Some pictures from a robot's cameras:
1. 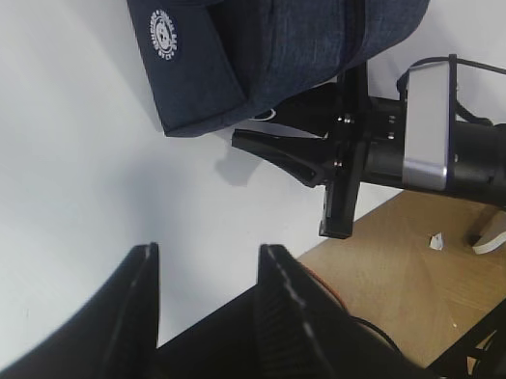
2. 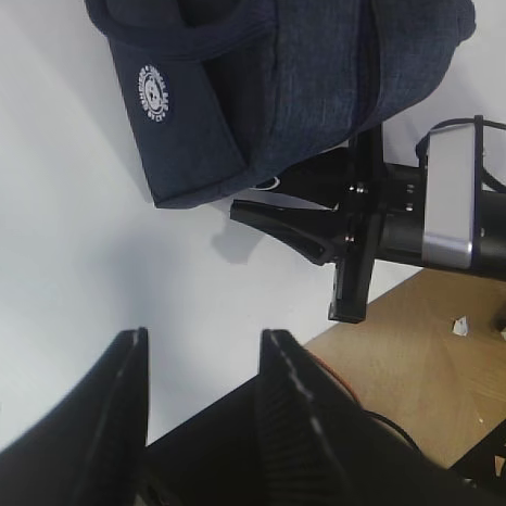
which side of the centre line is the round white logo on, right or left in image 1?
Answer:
left
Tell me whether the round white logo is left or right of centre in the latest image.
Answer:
left
